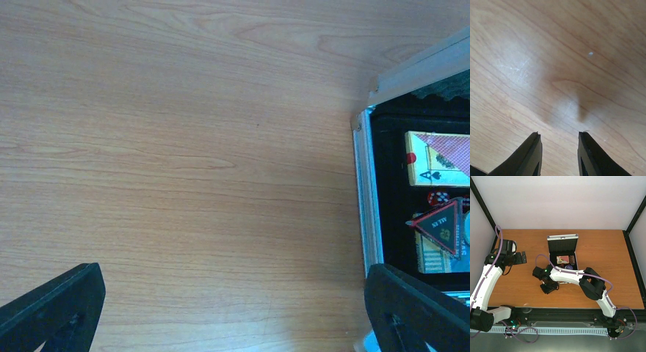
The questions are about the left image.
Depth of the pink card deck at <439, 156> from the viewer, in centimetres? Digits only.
33.3
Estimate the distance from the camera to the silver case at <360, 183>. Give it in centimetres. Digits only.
33.3
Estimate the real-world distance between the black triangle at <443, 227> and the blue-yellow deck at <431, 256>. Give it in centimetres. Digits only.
3.4
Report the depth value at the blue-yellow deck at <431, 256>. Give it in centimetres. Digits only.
31.1
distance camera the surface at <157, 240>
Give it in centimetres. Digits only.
29.6
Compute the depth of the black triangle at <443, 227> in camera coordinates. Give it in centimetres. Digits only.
31.3
